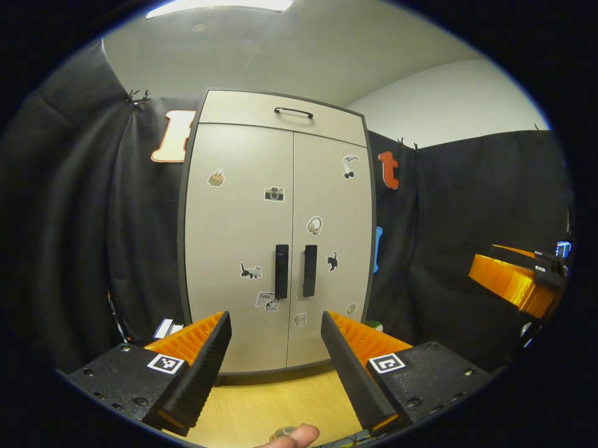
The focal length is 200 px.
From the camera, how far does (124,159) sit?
546 millimetres

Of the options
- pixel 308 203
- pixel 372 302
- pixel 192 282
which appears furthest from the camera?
pixel 372 302

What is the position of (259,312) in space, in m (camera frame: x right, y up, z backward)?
(-0.091, -0.244, -0.431)

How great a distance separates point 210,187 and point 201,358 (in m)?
0.391

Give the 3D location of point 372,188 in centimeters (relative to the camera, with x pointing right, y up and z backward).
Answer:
(22.2, 11.9, -56.3)

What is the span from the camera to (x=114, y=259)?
1.696 ft

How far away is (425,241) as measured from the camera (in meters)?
1.030

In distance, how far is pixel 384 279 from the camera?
1.017 m

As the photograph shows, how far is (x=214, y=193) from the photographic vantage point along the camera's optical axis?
0.397 metres

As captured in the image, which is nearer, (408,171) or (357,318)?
(357,318)

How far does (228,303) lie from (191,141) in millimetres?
441

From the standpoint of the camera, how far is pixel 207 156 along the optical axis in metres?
0.391

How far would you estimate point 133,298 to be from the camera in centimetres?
56.1

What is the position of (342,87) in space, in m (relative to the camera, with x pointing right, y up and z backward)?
(0.512, 1.618, -1.586)

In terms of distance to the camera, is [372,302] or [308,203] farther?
[372,302]

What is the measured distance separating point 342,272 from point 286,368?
15.33 inches

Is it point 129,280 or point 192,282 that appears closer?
point 192,282

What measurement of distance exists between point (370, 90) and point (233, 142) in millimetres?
2040

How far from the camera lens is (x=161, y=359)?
0.054 metres

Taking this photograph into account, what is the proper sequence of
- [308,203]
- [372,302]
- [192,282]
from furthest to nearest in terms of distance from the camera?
[372,302] → [308,203] → [192,282]

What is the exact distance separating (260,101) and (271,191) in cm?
30.6

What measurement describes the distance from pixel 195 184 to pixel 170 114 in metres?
0.617

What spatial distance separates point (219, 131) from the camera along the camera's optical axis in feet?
1.326
